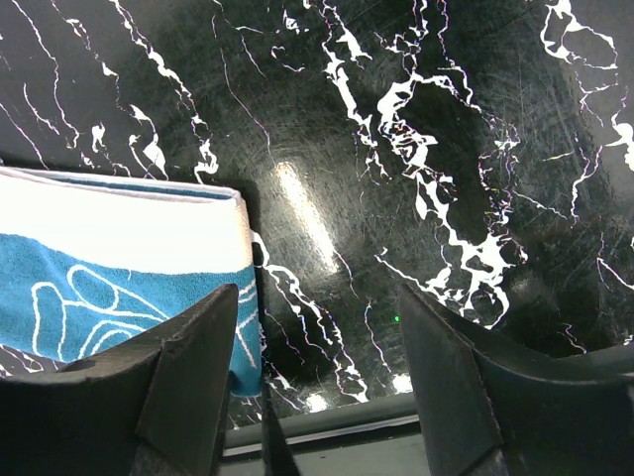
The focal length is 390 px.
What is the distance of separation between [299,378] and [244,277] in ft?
0.368

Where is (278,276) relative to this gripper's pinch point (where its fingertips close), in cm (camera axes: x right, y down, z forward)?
(-3.0, 0.7, 14.8)

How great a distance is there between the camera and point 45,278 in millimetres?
328

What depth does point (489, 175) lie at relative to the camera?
0.231m

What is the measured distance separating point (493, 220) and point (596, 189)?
0.057 m

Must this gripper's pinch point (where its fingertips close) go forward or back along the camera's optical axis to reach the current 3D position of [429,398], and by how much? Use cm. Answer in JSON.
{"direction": "back", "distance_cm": 4.2}

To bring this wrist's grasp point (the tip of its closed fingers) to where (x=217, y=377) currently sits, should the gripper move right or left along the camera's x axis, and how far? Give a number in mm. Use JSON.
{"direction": "left", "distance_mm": 31}

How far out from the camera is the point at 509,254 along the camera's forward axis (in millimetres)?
248

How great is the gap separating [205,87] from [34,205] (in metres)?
0.169

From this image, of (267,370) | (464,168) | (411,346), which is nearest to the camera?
(411,346)

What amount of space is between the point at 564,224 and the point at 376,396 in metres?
0.193

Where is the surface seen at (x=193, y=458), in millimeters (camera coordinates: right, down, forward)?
(-33, 56, 99)

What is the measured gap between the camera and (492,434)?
69 mm

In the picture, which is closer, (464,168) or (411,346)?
(411,346)

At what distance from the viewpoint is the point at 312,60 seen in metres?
0.229

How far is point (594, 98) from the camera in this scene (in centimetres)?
20.3

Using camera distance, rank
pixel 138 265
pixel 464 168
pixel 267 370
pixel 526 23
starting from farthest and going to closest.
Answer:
pixel 267 370 → pixel 138 265 → pixel 464 168 → pixel 526 23

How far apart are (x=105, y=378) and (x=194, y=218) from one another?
0.699 feet

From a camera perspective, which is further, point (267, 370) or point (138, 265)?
point (267, 370)

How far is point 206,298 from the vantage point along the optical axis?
0.127 m

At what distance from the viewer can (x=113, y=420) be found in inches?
2.39

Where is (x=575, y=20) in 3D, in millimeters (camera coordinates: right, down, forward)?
(127, -111, 192)

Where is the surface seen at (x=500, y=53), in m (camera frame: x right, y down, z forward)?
(0.096, -0.101, 0.205)

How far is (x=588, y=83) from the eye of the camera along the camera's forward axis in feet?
0.660

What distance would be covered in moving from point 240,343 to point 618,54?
296mm

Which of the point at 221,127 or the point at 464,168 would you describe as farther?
the point at 221,127

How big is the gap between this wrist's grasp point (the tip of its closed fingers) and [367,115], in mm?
132
